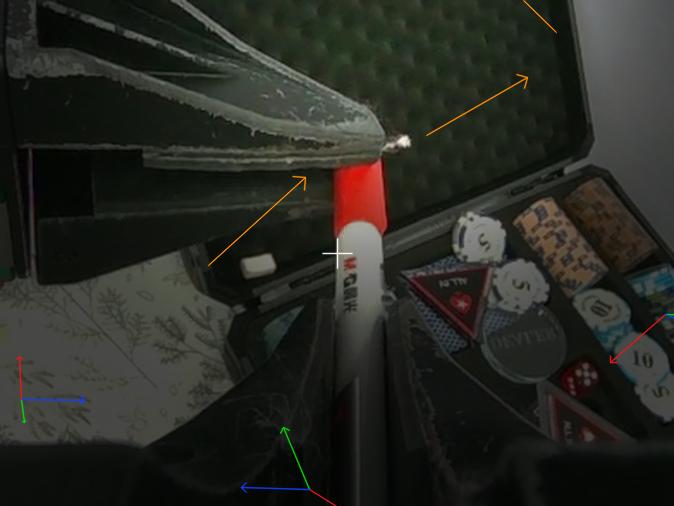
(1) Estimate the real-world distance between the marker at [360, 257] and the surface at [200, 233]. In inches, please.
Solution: 1.7 inches.
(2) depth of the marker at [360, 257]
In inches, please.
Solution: 6.2 inches.
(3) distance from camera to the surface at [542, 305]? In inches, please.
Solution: 19.7 inches.
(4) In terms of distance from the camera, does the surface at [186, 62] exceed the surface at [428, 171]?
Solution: No.
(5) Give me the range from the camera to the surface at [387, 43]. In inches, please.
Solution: 19.7 inches.
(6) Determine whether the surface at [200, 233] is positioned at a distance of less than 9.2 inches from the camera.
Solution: Yes.
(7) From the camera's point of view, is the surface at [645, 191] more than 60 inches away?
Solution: No.
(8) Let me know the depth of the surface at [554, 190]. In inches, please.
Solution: 22.0 inches.
